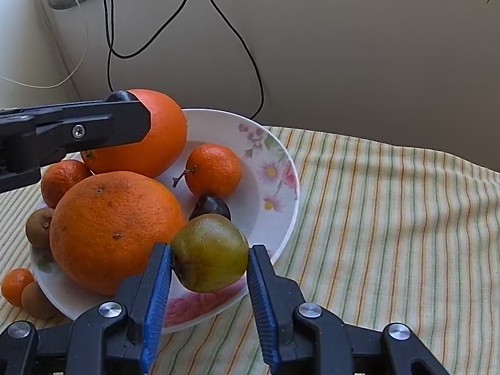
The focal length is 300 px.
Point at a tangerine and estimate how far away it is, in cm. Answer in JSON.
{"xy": [106, 226], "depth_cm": 13.2}
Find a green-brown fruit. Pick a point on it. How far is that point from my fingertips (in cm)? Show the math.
Where the fingertips would meet: pixel (208, 260), depth ≈ 12.9 cm
Green-brown fruit: pixel (207, 250), depth ≈ 11.1 cm
Ahead = object depth - fingertip depth = 11.1 - 12.9 = -1.8 cm
Right of the fingertips ≈ 0.0 cm
Down from the fingertips ≈ -0.9 cm
Distance = sqrt(ahead^2 + right^2 + down^2) = sqrt((-1.8)^2 + 0.0^2 + (-0.9)^2) = 2.0 cm
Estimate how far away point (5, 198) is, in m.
0.262
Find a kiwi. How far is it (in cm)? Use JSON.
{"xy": [38, 226], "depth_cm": 15.9}
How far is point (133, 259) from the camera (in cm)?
13.1
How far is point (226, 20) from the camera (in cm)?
37.7
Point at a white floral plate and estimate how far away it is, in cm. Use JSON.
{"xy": [265, 201], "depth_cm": 17.4}
